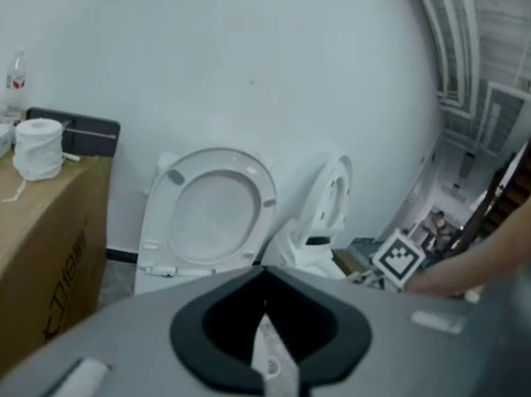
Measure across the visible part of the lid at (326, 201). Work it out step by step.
Real size ≈ 47.6 cm
Opposite edges: (317, 239), (338, 156)
Size in pixels = √((338 - 317)² + (239 - 156)²) = 86 px
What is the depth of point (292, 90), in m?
0.678
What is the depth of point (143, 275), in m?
0.400
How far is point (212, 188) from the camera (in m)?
0.413
